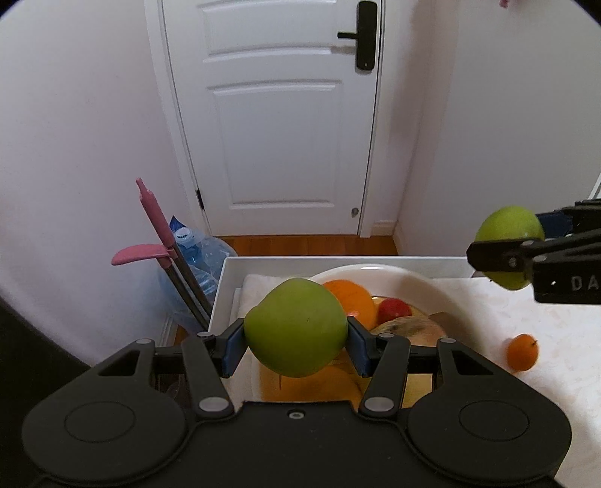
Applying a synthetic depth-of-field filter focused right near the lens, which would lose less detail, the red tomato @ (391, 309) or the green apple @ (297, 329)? the green apple
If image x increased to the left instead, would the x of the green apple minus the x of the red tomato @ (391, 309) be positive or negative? positive
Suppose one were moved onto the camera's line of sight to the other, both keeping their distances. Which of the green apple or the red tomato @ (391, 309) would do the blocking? the green apple
